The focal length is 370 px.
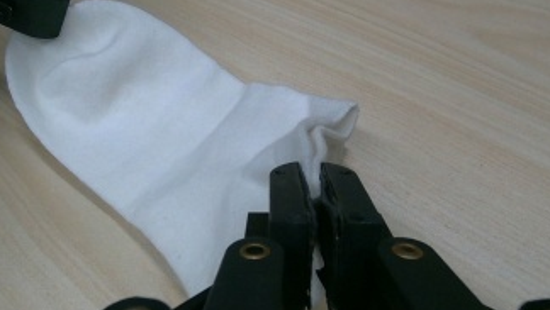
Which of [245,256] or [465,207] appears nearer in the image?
[245,256]

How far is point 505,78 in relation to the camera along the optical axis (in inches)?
6.56

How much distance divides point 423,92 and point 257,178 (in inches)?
3.61

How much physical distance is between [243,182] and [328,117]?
0.04m

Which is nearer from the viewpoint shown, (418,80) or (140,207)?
(140,207)

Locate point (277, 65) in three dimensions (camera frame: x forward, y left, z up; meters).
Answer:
(0.186, -0.001, 0.045)

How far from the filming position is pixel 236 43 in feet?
0.64

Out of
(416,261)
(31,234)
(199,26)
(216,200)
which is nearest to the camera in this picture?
(416,261)

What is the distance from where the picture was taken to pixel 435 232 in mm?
136

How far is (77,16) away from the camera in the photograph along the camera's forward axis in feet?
0.56

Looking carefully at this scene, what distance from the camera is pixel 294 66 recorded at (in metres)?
0.18

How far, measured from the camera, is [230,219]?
0.12 metres

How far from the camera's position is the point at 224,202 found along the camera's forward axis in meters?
0.13

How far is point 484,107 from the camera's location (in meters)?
0.16

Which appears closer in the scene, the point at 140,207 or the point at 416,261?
the point at 416,261

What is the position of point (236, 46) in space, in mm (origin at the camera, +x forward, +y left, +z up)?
(195, 20, 57)

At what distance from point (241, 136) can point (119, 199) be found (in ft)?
0.19

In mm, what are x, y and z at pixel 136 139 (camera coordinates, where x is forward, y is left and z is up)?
(169, 63, 7)

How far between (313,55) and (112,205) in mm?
117

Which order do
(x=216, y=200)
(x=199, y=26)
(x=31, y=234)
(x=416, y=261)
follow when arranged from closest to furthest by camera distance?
(x=416, y=261), (x=216, y=200), (x=31, y=234), (x=199, y=26)

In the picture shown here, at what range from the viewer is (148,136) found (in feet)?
0.56

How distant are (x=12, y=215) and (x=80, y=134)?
1.78 inches

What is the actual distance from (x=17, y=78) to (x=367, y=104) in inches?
6.27
